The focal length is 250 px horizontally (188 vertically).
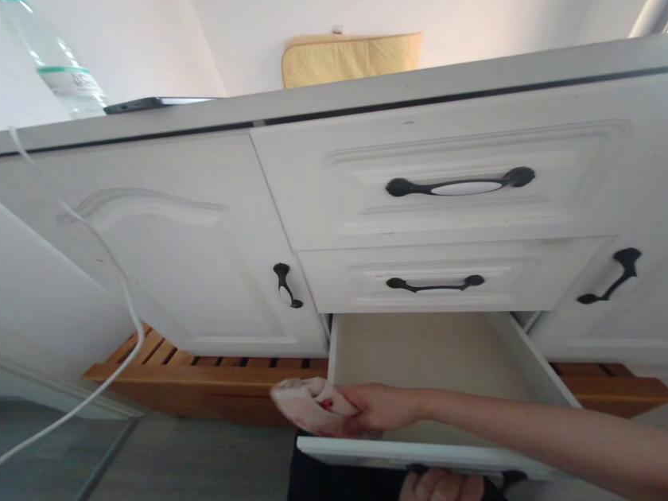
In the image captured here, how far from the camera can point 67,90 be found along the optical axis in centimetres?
34.0

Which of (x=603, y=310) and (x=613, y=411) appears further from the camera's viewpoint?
(x=613, y=411)

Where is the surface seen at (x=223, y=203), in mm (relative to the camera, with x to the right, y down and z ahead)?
(-139, -80, 304)

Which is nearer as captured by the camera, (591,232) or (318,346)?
(591,232)

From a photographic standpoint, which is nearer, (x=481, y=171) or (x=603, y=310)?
(x=481, y=171)

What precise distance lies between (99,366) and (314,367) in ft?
2.197

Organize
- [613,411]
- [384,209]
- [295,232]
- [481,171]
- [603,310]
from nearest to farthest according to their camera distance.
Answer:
1. [481,171]
2. [384,209]
3. [295,232]
4. [603,310]
5. [613,411]

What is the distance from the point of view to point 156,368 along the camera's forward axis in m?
0.707

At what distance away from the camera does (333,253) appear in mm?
355

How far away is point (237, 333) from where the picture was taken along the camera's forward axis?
0.582 m

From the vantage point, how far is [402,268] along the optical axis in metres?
0.373

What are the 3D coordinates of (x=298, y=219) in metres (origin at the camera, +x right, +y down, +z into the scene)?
(-0.044, -0.053, 0.310)

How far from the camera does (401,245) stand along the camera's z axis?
0.328 m

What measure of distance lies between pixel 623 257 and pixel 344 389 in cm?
44.3

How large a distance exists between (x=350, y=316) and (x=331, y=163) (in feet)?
1.784

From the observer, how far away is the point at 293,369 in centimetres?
66.4

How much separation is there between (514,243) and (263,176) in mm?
329

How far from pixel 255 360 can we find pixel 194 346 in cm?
17.0

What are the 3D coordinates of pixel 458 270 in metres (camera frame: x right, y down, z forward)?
(0.179, 0.037, 0.364)

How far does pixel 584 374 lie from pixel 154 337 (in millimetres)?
1225

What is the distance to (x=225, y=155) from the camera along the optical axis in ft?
0.825

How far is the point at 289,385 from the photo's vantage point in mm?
355

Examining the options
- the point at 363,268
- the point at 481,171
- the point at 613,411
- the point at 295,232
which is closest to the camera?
the point at 481,171
